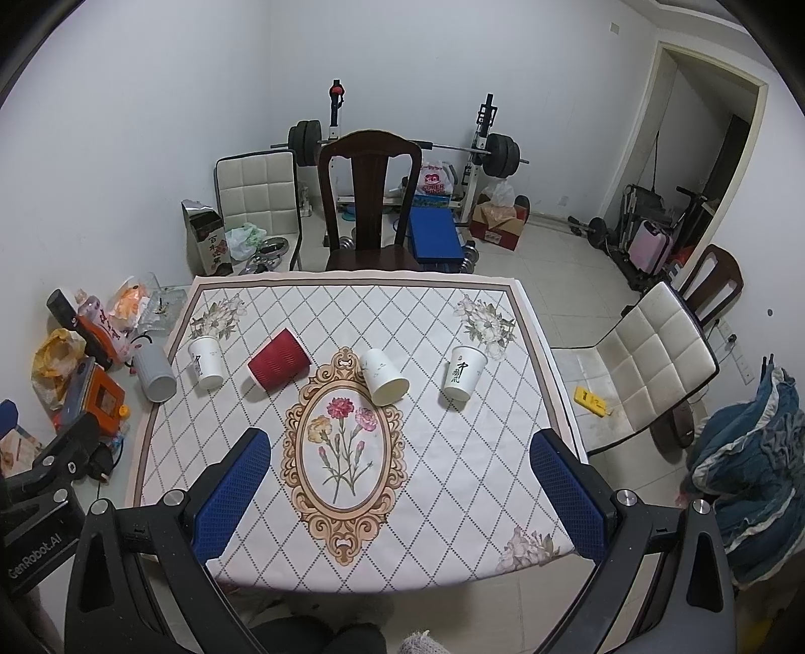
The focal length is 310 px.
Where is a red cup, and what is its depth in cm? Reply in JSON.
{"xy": [283, 357], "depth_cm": 51.8}
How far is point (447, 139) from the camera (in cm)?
191.5
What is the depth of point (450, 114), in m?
1.75
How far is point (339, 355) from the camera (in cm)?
61.0
